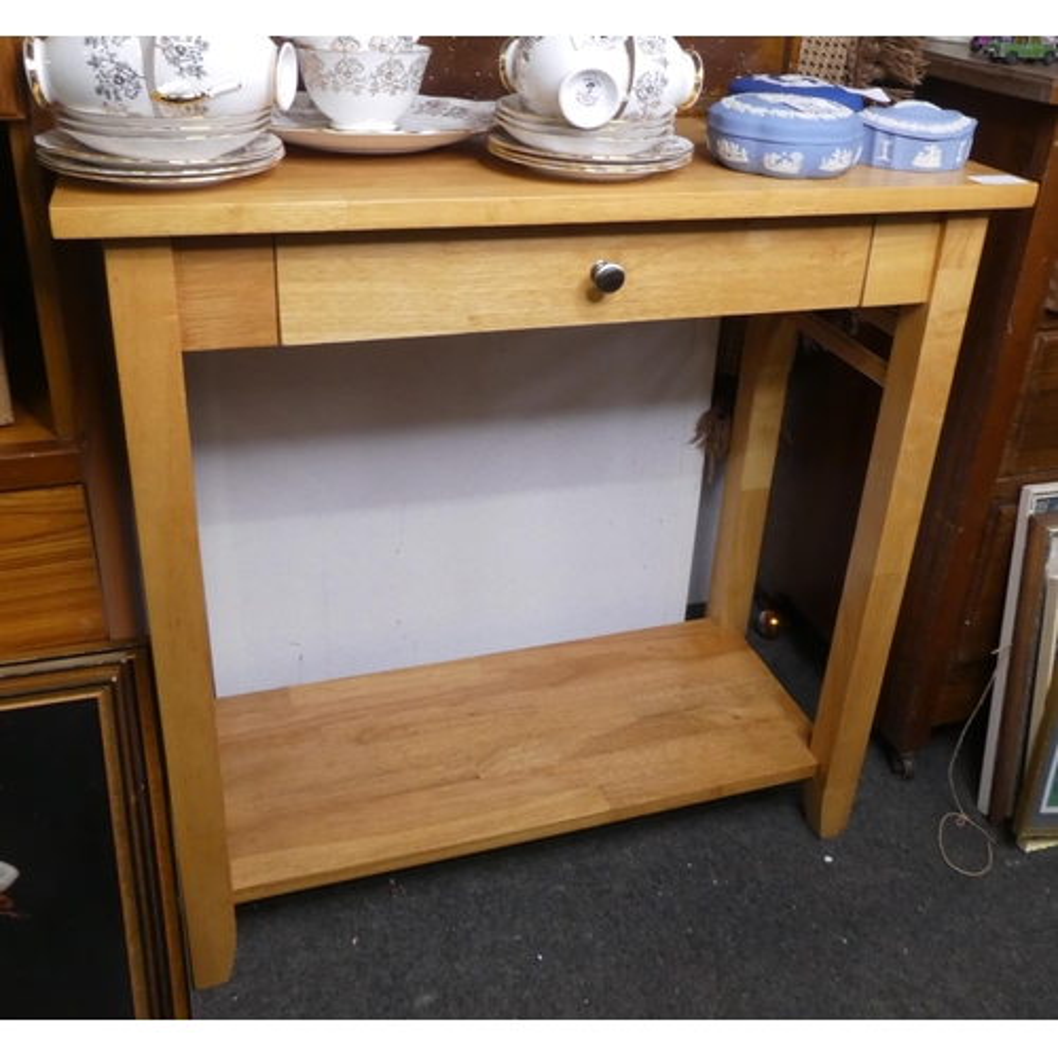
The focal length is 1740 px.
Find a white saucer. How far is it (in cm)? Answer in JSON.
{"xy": [155, 170], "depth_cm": 124.0}
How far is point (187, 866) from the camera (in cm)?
155.2
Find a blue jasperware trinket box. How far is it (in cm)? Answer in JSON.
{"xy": [783, 134], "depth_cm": 138.7}
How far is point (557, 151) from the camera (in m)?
1.346
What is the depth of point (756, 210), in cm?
136.9
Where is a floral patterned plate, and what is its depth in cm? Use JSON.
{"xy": [400, 140], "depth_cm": 137.2}
